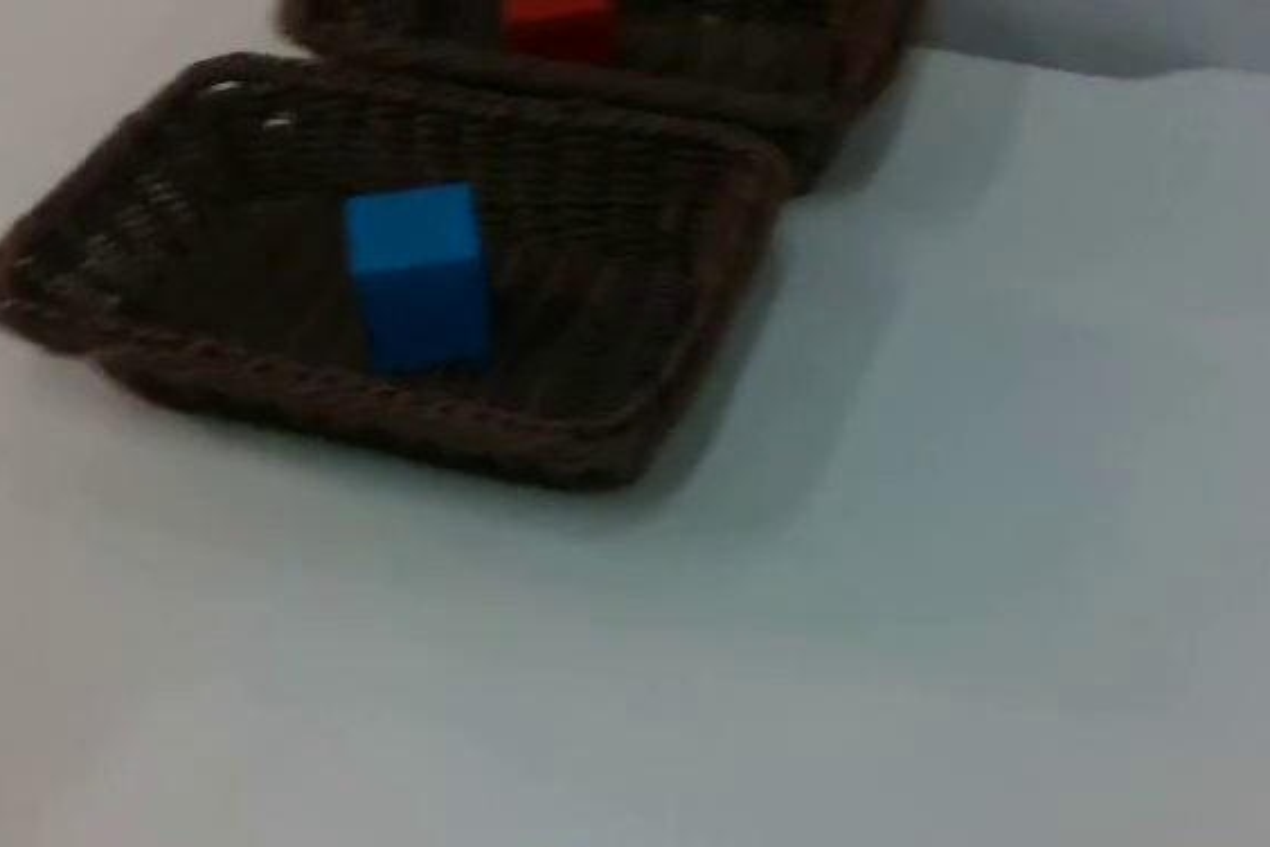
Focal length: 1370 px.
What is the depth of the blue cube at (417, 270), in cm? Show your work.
Real size ≈ 6.9 cm
Edge pixels: (405, 191), (432, 365)
Size in pixels = √((432 - 405)² + (365 - 191)²) = 176 px
Depth = focal length · real size / size in pixels = 1370 · 6.9 / 176 = 53.7 cm
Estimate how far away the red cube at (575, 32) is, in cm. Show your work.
Real size ≈ 5.0 cm
Edge pixels: (507, 32), (615, 32)
Size in pixels = 615 - 507 = 108 px
Depth = focal length · real size / size in pixels = 1370 · 5.0 / 108 = 63.4 cm
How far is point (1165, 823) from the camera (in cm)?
42.8
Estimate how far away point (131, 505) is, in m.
0.54
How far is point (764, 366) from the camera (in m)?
0.57
